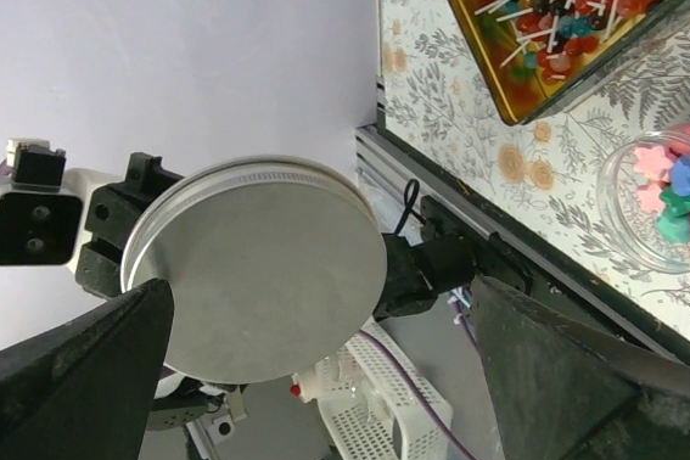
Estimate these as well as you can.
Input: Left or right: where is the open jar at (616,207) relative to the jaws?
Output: right
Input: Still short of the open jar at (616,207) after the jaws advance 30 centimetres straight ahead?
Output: no
